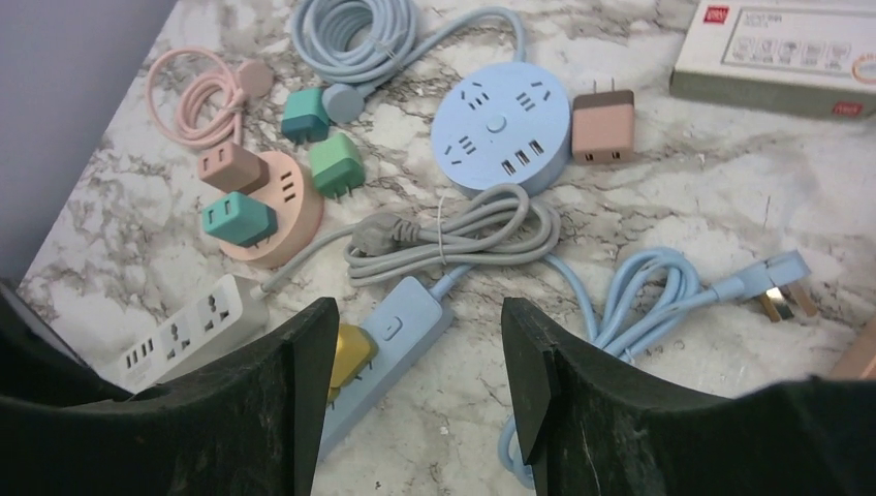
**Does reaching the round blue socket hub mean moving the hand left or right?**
The round blue socket hub? right.

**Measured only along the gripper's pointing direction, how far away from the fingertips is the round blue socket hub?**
21.1 centimetres more.

